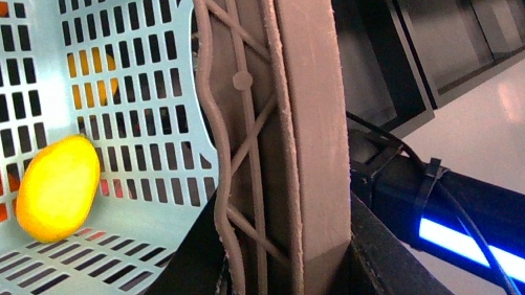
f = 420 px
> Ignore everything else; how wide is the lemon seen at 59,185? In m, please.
0.053 m.
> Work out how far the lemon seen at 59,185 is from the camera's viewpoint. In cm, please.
30.7 cm.
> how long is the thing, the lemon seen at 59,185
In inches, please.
3.2 in.
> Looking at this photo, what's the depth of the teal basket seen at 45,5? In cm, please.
33.9 cm.
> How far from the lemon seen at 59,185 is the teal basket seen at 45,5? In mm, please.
146 mm.
